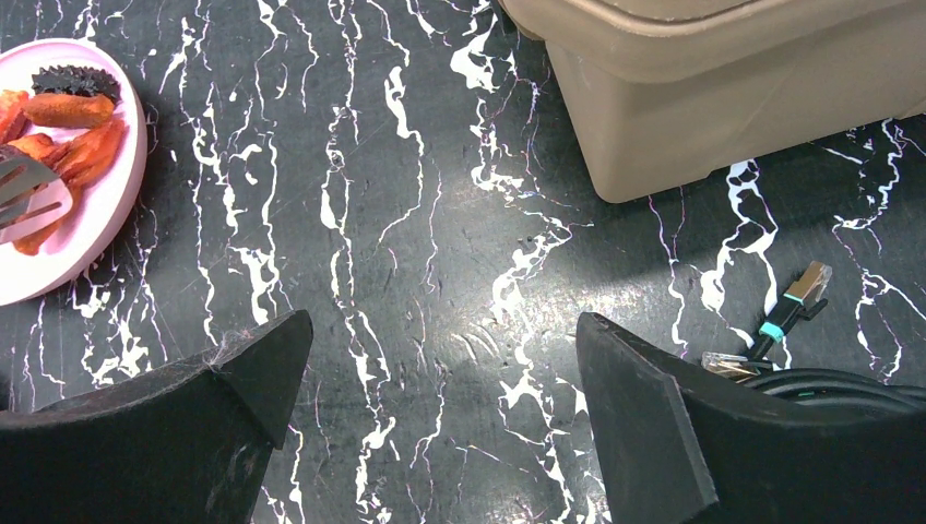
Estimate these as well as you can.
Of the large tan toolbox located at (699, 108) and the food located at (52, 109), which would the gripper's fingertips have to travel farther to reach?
The food.
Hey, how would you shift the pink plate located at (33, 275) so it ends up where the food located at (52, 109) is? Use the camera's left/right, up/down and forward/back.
Right: 0.6 in, up: 4.6 in, back: 0.0 in.
